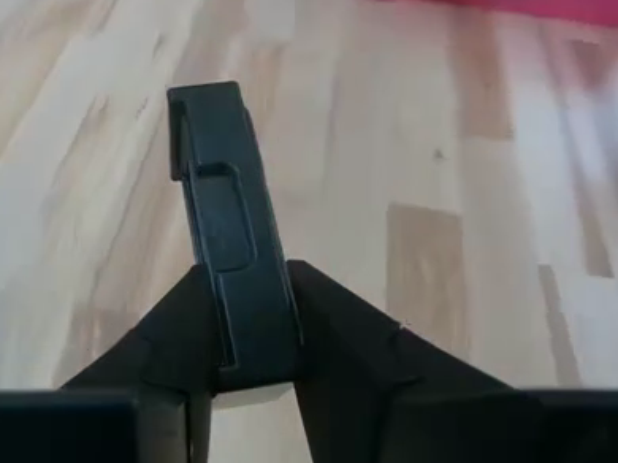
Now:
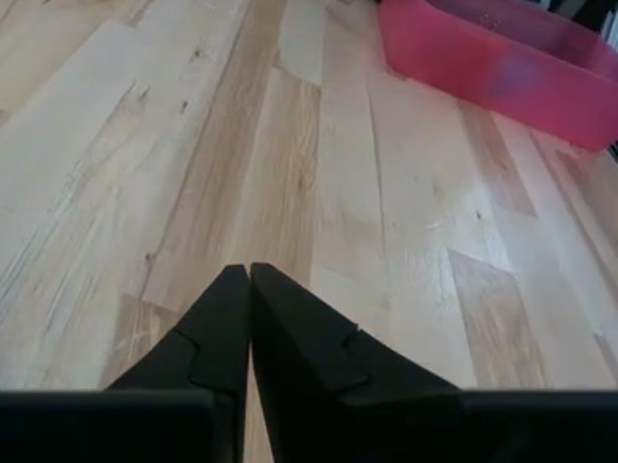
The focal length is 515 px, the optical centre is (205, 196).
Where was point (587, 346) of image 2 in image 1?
[525, 279]
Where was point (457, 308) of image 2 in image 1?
[384, 264]
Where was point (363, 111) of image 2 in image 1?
[329, 60]
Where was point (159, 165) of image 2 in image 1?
[112, 180]
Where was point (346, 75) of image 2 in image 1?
[318, 18]
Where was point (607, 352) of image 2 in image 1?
[549, 283]
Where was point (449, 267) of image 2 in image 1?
[386, 222]
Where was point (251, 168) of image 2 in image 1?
hidden
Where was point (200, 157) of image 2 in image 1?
[150, 162]
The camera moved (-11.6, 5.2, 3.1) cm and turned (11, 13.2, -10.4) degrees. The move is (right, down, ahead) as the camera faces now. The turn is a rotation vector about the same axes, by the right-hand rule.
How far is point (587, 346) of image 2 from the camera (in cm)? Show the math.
Match in image 1: (525, 279)
Lens distortion: small
With the camera's turn undone = (525, 279) rotated by (-11, -13.2, 10.4) degrees = (365, 415)
Disparity in x = 365 - 587 = -222 px
Pixels from centre = 365 - 205 = 160 px
Depth = (focal length * move right - pixels from centre * move ahead) / disparity = (515 * (-11.6) - 160 * 3.1) / (-222) = (-5974 - 496) / (-222) = -6470 / (-222) = 29.1 cm
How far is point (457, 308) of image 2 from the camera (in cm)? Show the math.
Match in image 1: (384, 264)
Lens distortion: small
With the camera's turn undone = (384, 264) rotated by (-11, -13.2, 10.4) degrees = (241, 384)
Disparity in x = 241 - 457 = -216 px
Pixels from centre = 241 - 205 = 36 px
Depth = (focal length * move right - pixels from centre * move ahead) / disparity = (515 * (-11.6) - 36 * 3.1) / (-216) = (-5974 - 111.6) / (-216) = -6085.6 / (-216) = 28.2 cm
